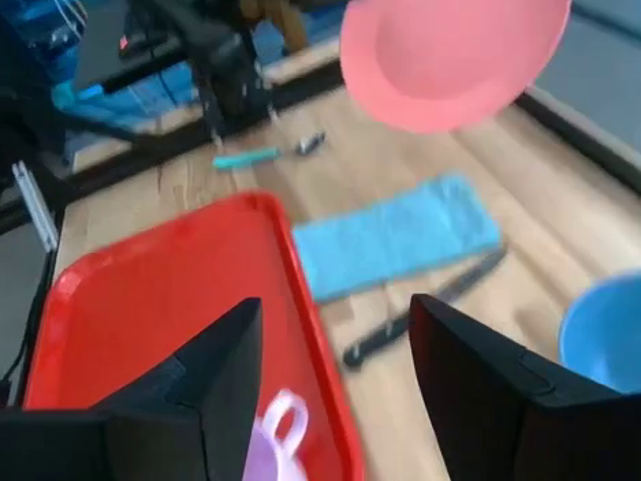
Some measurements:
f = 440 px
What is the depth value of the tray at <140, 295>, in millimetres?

588

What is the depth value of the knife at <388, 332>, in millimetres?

437

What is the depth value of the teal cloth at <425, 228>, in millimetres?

512

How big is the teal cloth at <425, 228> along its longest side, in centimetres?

21.5

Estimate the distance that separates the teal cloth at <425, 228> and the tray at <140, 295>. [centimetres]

37.4

